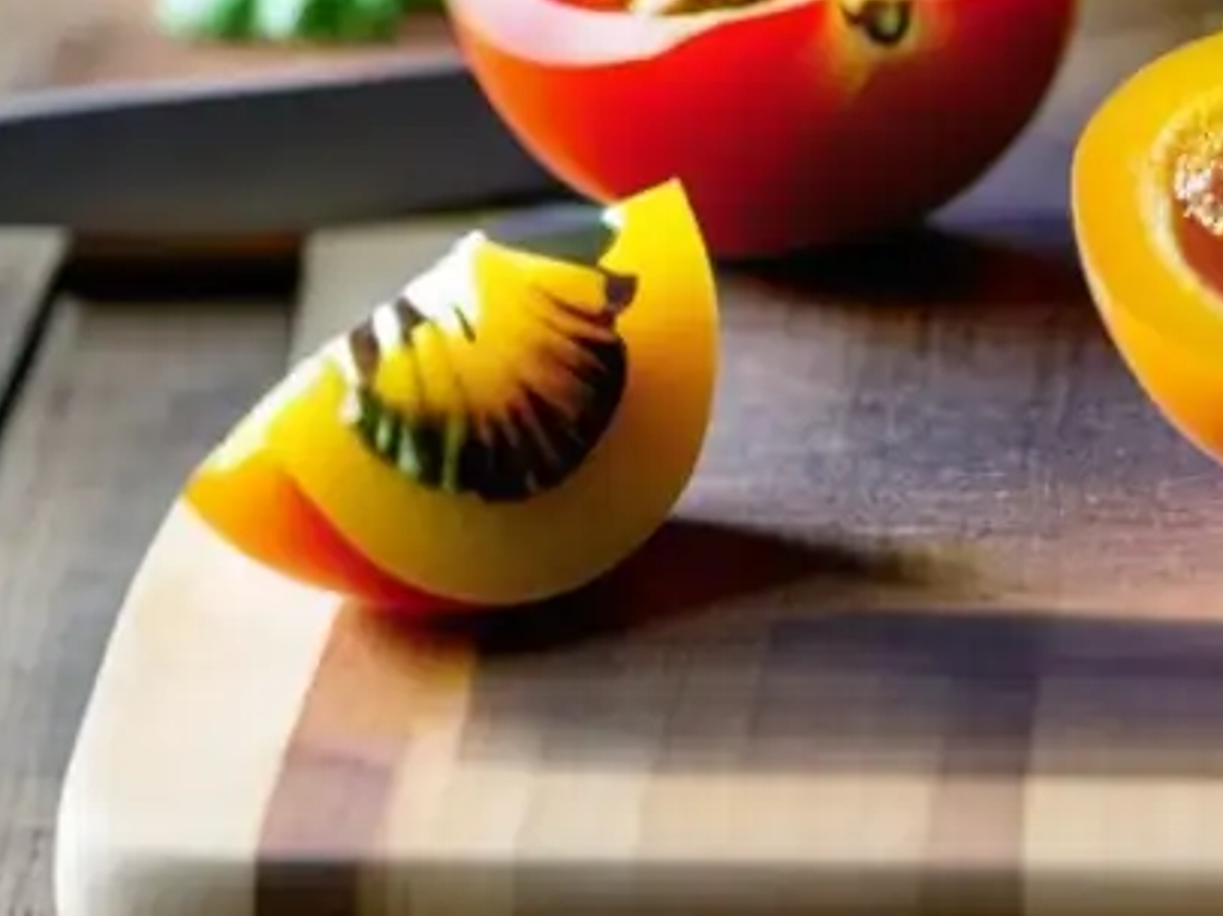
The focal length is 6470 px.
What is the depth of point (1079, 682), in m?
0.686
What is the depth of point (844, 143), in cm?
76.8
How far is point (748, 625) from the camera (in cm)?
69.7
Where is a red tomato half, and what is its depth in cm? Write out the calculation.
Position in the image: (778, 40)
Endpoints: (477, 64), (1076, 10)
Apparent span = sqrt((1076 - 477)^2 + (64 - 10)^2) = 601 px
Real span ≈ 7.2 cm
Depth = focal length * real span / apparent span = 6470 * 7.2 / 601 = 77.5 cm
